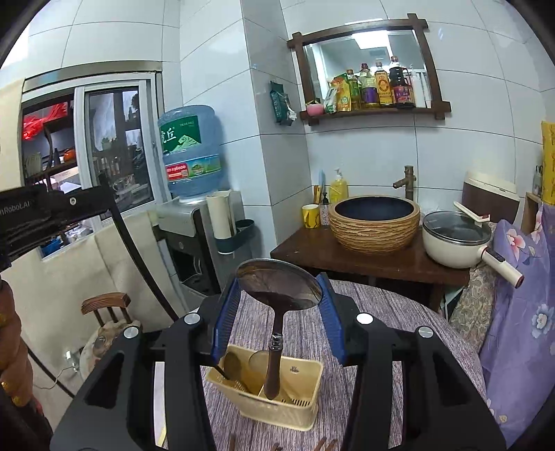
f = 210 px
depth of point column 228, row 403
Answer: 11.4in
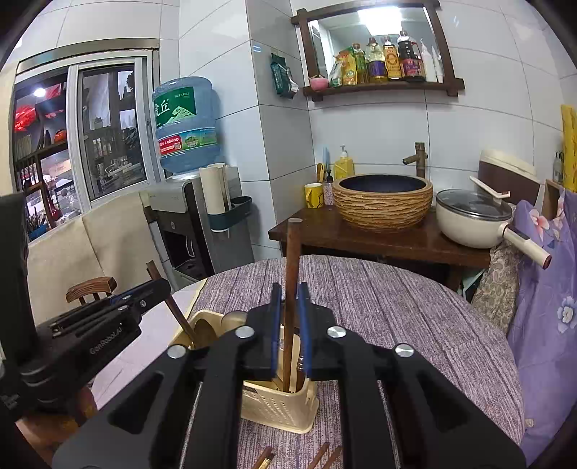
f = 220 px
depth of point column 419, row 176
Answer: 31.6in
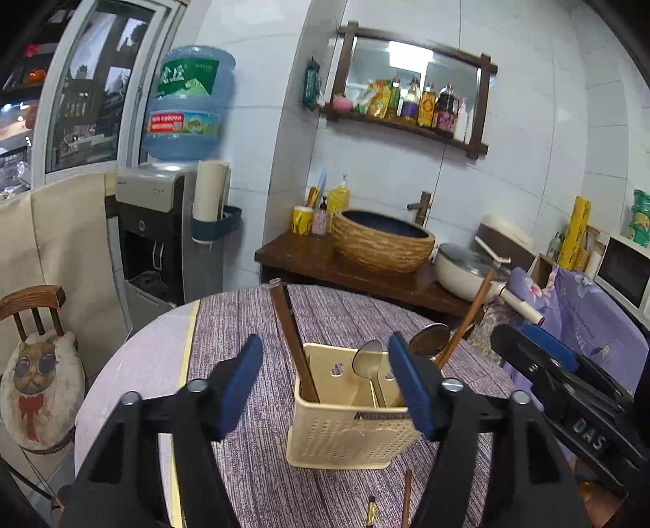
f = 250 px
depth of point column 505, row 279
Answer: 26.4in
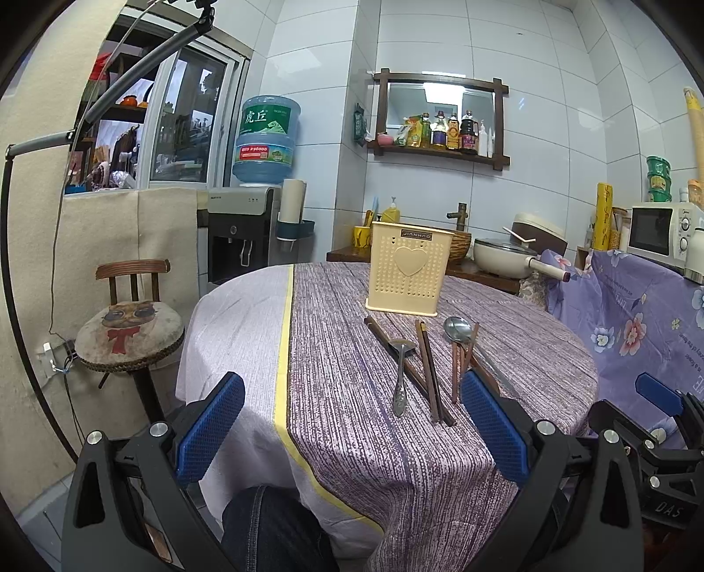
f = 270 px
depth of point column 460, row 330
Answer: 14.3in
